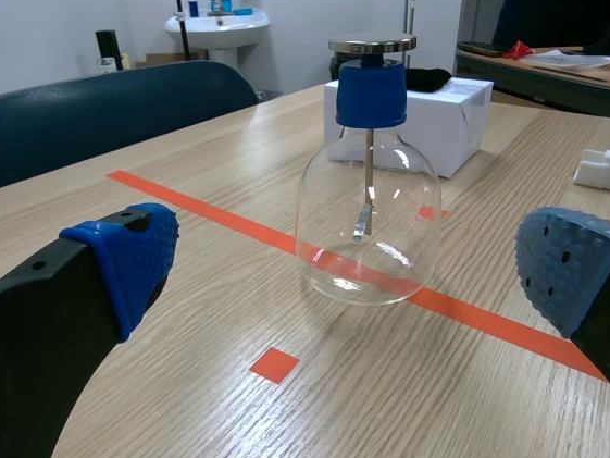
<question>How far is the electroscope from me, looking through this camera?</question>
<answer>9.1 in.</answer>
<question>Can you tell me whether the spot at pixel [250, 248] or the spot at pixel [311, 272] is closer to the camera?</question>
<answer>The spot at pixel [311, 272].</answer>
